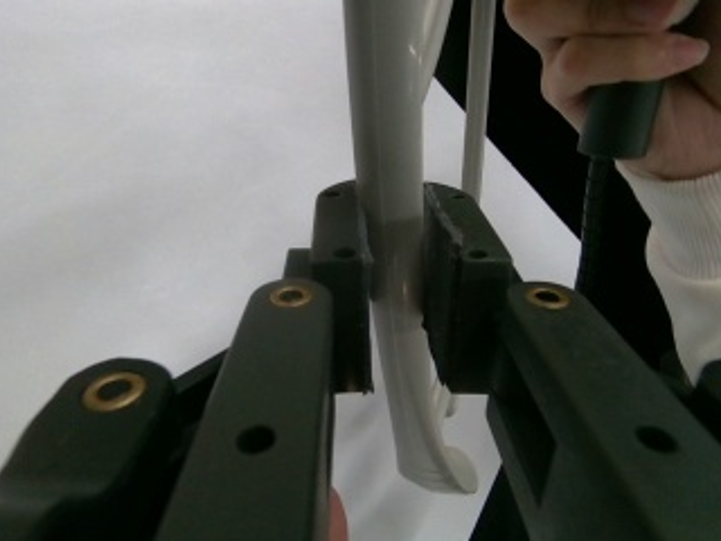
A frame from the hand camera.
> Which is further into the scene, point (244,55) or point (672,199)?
point (244,55)
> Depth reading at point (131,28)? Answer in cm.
around 29.7 centimetres
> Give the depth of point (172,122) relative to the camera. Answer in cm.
around 27.8 centimetres
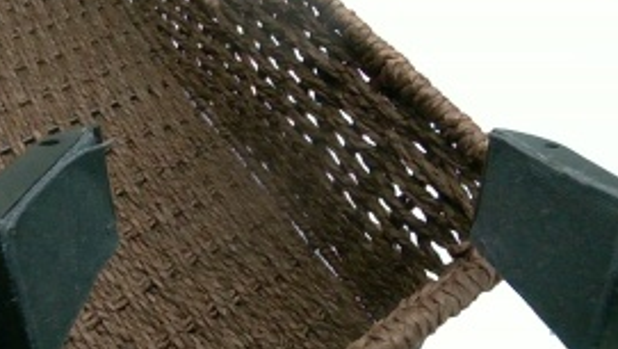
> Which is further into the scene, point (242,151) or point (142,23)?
point (142,23)
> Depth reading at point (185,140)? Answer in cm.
around 25.8 centimetres
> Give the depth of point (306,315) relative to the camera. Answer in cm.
around 21.5 centimetres
